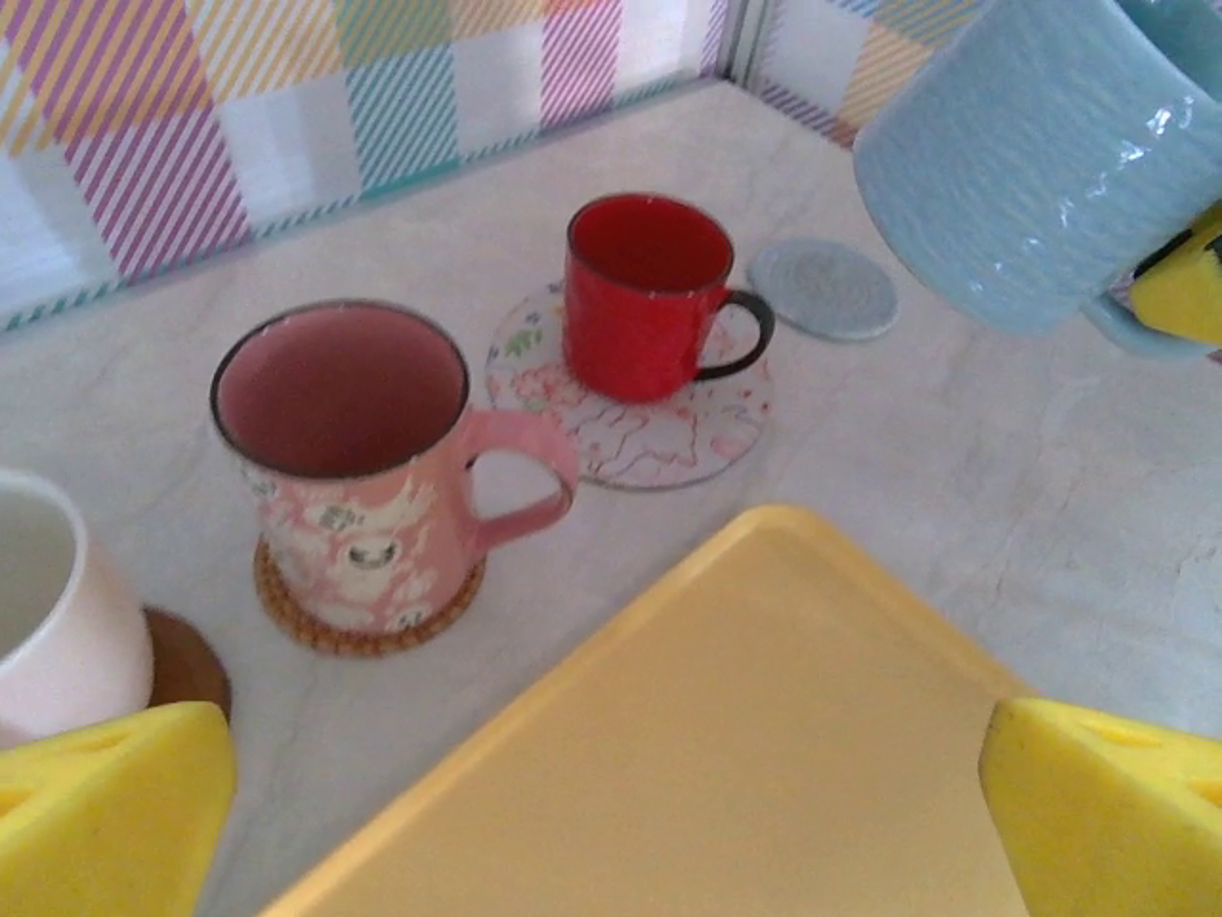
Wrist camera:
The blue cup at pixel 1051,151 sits twenty-one centimetres from the camera.
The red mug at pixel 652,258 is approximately ten centimetres in width.
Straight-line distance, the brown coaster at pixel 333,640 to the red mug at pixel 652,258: twenty-seven centimetres.
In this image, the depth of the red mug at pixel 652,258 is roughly forty-four centimetres.
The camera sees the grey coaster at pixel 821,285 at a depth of fifty-three centimetres.
